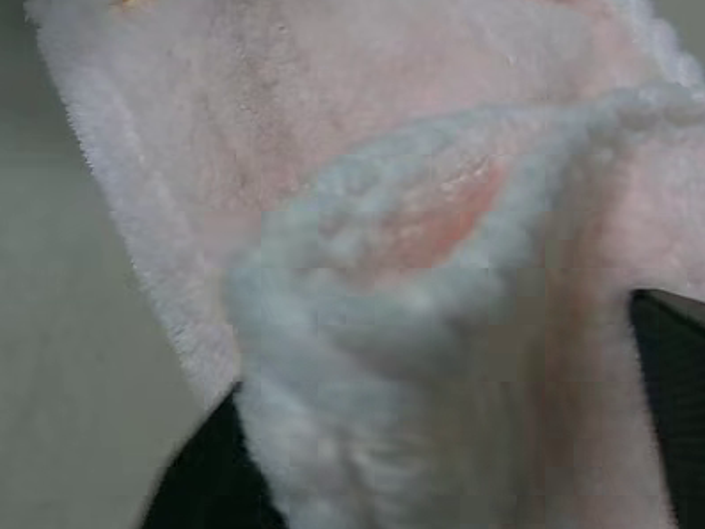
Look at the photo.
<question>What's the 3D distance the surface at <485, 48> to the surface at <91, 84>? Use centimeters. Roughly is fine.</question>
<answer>I'd say 7 cm.</answer>
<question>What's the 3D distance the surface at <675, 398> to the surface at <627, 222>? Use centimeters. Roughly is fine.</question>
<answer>I'd say 3 cm.</answer>
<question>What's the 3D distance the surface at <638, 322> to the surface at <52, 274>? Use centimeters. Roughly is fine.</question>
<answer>I'd say 10 cm.</answer>
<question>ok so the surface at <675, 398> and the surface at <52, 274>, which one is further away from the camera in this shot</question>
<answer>The surface at <52, 274> is further.</answer>
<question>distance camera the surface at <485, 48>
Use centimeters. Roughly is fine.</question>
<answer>I'd estimate 13 cm.</answer>
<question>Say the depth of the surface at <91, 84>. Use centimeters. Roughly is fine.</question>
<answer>I'd say 13 cm.</answer>
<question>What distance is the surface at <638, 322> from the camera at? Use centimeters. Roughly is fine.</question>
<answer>9 cm from the camera.</answer>
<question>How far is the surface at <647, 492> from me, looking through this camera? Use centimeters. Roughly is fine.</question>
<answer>It's 9 cm away.</answer>
